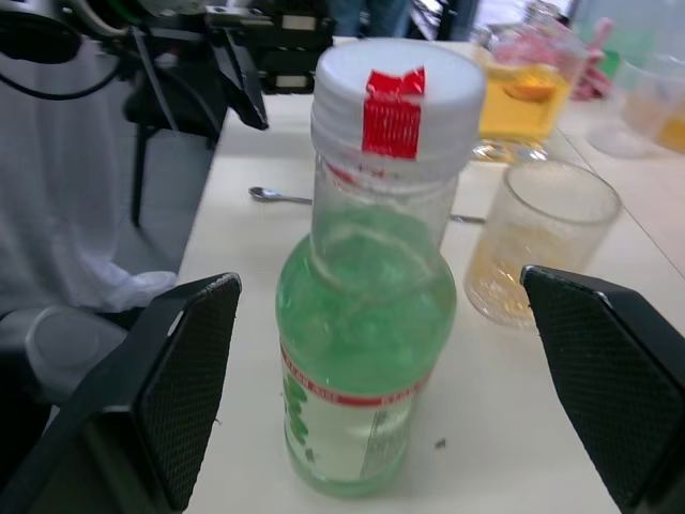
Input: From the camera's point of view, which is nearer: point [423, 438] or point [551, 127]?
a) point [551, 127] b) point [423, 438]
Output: b) point [423, 438]
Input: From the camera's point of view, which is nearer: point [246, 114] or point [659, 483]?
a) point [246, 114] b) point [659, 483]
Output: b) point [659, 483]
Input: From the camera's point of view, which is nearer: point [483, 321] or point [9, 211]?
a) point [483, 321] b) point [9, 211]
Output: a) point [483, 321]
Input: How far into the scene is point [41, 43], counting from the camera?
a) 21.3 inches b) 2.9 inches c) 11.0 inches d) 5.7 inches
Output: c) 11.0 inches
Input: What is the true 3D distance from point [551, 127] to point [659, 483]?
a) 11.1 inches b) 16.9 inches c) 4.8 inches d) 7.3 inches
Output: b) 16.9 inches
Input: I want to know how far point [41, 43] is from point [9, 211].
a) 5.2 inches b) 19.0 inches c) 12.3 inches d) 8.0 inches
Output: b) 19.0 inches
